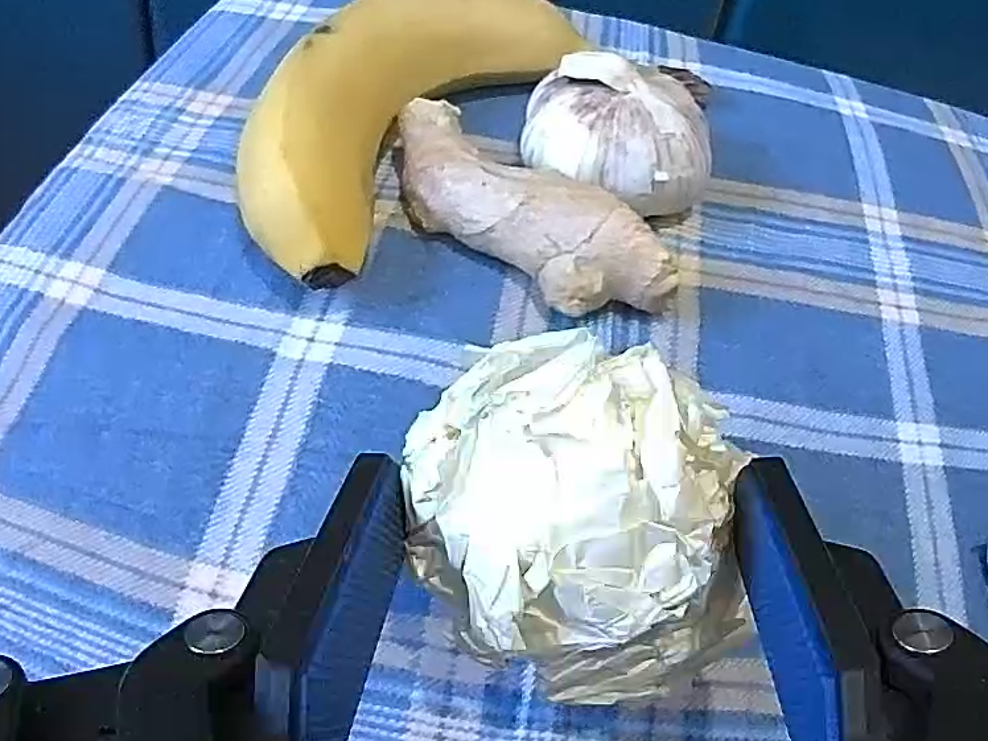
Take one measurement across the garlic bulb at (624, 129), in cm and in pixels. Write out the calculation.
Real size ≈ 5.4 cm
Edges: (534, 90), (711, 167)
Size in the image = √((711 − 534)² + (167 − 90)²) = 193 px
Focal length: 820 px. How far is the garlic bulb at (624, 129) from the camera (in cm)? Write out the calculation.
Depth = focal length × real size ÷ size in the image = 820 × 5.4 ÷ 193 = 22.9 cm
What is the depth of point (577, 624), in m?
0.10
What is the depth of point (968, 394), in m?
0.21
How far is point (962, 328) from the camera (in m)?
0.23
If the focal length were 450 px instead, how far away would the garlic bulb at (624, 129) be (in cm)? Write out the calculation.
Depth = focal length × real size ÷ size in the image = 450 × 5.4 ÷ 193 = 12.6 cm
